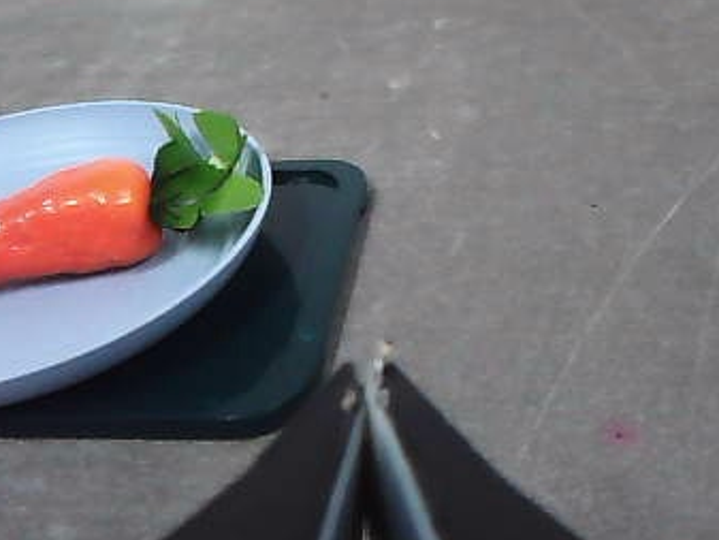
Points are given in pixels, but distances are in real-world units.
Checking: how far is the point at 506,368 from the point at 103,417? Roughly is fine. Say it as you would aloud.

Five inches

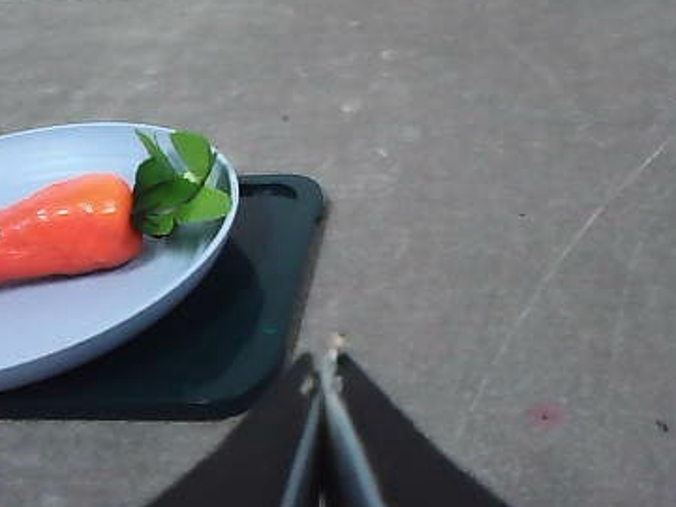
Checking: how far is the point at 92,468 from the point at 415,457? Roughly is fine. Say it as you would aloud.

Nine inches

